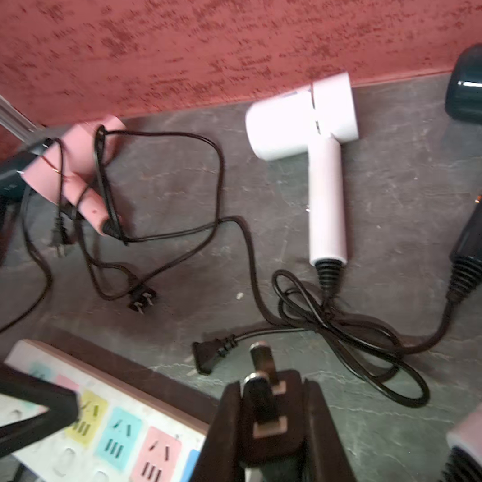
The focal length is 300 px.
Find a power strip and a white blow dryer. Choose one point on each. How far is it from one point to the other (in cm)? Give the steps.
Power strip: pixel (123, 458), depth: about 23.6 cm
White blow dryer: pixel (306, 120), depth: about 31.7 cm
Gap in the image plane: about 31.1 cm
Depth gap = 31.7 - 23.6 = 8.1 cm
Total distance = sqrt(gap in the image plane^2 + depth gap^2) = sqrt(31.1^2 + 8.1^2) = 32.1 cm
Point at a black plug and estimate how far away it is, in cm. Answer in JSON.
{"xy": [210, 351], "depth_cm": 27.1}
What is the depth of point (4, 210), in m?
0.509
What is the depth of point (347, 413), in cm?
22.7
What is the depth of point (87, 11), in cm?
44.1
